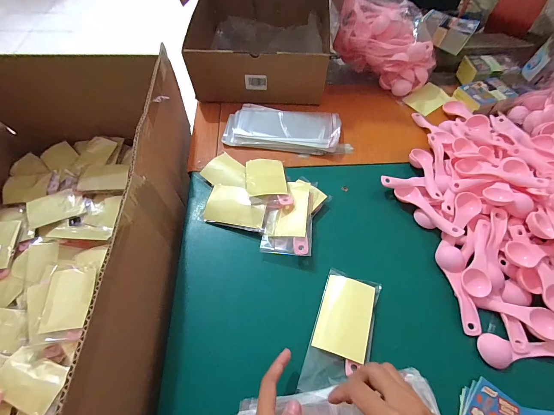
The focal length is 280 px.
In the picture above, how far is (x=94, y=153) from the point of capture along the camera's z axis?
0.560 m

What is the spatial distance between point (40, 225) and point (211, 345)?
428mm

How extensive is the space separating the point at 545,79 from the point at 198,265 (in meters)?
0.718

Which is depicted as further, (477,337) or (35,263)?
(35,263)

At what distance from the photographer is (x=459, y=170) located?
441mm

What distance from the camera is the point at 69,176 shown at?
0.555 metres

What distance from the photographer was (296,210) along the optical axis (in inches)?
15.87

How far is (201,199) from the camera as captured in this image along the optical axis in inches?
17.36

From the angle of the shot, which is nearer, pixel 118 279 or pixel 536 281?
pixel 118 279

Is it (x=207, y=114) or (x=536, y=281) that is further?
(x=207, y=114)

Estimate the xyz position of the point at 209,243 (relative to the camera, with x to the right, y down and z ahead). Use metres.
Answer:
(-0.096, 0.051, 0.401)

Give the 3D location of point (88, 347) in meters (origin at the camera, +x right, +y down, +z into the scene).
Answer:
(-0.147, 0.109, 0.218)

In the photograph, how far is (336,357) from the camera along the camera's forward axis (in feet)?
1.037

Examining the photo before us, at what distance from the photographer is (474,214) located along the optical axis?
1.319 ft

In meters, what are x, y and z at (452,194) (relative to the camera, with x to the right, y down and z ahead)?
(0.263, -0.020, 0.418)

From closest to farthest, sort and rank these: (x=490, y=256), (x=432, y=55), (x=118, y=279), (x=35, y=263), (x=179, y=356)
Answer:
(x=118, y=279), (x=179, y=356), (x=490, y=256), (x=35, y=263), (x=432, y=55)

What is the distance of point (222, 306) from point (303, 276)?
4.44 inches

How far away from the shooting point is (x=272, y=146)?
1.645ft

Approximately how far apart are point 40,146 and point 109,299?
1.870 ft

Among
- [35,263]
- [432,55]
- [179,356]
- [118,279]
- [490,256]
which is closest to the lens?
[118,279]

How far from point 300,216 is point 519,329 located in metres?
0.294

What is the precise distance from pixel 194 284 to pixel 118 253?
0.125m

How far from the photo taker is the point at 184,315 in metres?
0.350
